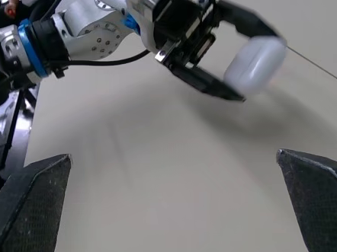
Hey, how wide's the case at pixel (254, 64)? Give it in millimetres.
It's about 36 mm across.
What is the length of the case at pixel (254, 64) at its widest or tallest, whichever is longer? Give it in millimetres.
About 53 mm.
